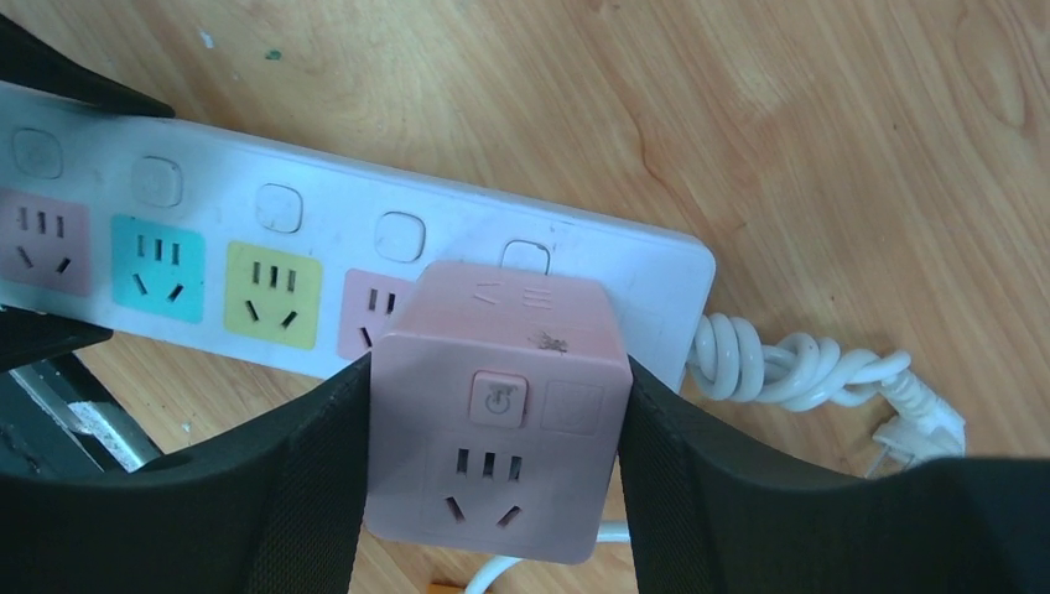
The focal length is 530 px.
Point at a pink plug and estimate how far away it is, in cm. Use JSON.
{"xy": [500, 368], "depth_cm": 11.9}
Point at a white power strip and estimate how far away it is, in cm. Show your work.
Position in the image: (187, 229)
Endpoints: (313, 375), (361, 162)
Apparent size = √((361 − 313)² + (375 − 162)²) = 218 px
Real size ≈ 7.7 cm
Depth = focal length × real size / apparent size = 530 × 7.7 / 218 = 18.7 cm
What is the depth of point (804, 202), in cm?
19.5
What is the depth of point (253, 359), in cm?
18.9
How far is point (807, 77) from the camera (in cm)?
18.4
